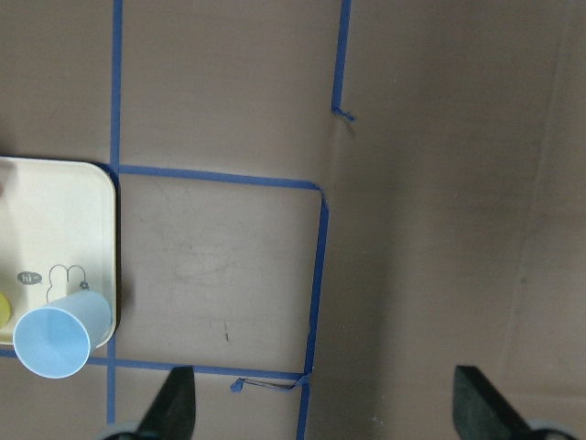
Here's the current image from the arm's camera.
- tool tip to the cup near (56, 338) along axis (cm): 30.0
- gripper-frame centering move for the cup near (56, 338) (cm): left: 28.1, down: 10.8
